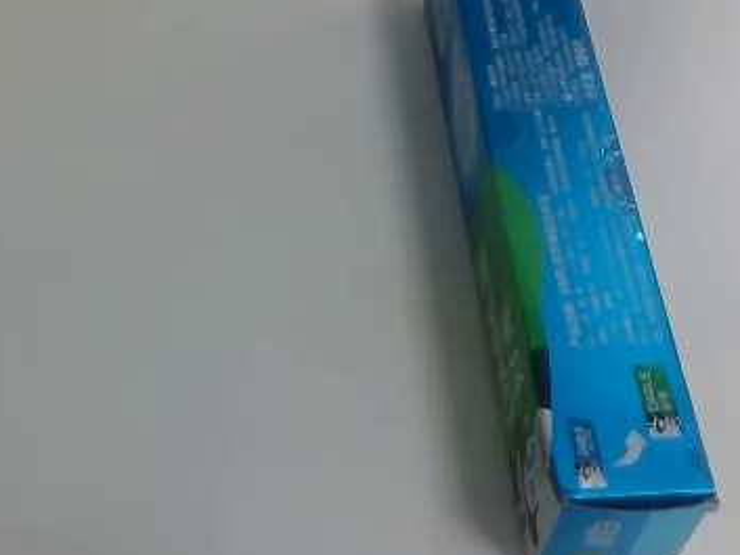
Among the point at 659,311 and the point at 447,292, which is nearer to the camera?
the point at 659,311

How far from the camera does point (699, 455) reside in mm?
347

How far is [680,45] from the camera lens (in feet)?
1.668

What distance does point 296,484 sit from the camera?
1.286 ft

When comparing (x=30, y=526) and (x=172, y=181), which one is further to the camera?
(x=172, y=181)

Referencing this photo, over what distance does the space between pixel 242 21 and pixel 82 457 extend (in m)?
0.192

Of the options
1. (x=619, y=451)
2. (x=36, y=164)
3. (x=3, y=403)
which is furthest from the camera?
(x=36, y=164)

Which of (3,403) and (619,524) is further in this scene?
(3,403)

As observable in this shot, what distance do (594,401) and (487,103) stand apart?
10.8 centimetres

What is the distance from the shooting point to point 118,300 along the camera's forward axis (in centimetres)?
42.2

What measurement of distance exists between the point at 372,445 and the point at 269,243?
3.24 inches

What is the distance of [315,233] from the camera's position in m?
0.444

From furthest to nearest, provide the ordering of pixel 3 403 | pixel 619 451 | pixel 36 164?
1. pixel 36 164
2. pixel 3 403
3. pixel 619 451

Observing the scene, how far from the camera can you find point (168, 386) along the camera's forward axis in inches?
15.98

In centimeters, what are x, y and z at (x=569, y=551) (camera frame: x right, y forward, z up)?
(5.5, 36.3, -7.6)

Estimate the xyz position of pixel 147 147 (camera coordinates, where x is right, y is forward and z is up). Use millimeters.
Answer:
(-80, 458, 47)

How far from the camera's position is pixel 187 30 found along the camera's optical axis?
491 mm

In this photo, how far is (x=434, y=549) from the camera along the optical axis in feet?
1.264

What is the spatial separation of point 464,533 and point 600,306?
0.080 m

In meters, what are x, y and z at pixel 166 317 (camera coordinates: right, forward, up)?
(-0.067, 0.420, -0.013)

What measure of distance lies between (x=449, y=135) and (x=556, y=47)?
0.059 metres

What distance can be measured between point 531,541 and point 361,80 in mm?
193

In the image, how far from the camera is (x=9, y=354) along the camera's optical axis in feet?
1.335
